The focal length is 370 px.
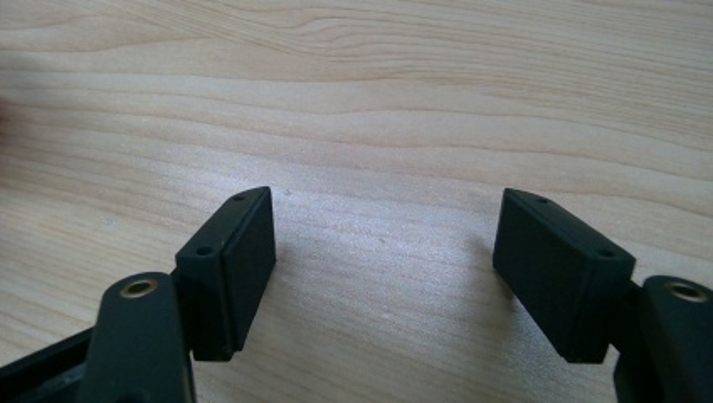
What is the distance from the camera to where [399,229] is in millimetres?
110

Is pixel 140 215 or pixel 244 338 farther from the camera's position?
pixel 140 215

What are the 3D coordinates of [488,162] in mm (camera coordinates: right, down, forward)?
(44, -13, 121)

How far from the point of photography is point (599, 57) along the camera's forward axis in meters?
0.145

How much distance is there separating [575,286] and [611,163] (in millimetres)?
79

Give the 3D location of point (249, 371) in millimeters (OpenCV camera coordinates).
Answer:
(-26, 43, 91)

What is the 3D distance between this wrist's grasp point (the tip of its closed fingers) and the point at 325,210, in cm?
1.9

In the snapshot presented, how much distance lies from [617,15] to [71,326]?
0.230m

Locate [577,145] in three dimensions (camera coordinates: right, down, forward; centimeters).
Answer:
(7.7, -2.0, 12.5)

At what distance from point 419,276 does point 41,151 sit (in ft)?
0.433

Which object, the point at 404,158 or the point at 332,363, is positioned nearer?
the point at 332,363

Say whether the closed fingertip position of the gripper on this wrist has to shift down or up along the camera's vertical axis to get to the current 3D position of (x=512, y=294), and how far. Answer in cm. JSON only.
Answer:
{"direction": "down", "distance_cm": 1.7}

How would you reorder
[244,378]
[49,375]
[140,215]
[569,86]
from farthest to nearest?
[569,86] > [140,215] > [244,378] > [49,375]

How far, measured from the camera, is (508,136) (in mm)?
126

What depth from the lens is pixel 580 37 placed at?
151 millimetres

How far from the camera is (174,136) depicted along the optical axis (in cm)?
12.6

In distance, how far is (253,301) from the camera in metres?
0.078

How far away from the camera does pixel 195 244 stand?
0.221 ft

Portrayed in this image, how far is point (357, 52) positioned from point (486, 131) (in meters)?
0.060

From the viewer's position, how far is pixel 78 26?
0.154 m

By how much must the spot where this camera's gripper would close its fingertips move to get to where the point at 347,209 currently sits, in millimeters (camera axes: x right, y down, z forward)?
(-11, -6, 0)

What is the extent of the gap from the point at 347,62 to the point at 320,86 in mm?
16

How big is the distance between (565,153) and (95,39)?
18.8 centimetres

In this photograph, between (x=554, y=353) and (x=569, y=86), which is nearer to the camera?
(x=554, y=353)

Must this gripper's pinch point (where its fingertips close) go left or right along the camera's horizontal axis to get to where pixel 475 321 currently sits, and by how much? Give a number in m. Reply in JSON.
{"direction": "right", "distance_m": 0.023}

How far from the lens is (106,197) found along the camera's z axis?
115 mm

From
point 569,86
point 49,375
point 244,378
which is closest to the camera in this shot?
point 49,375
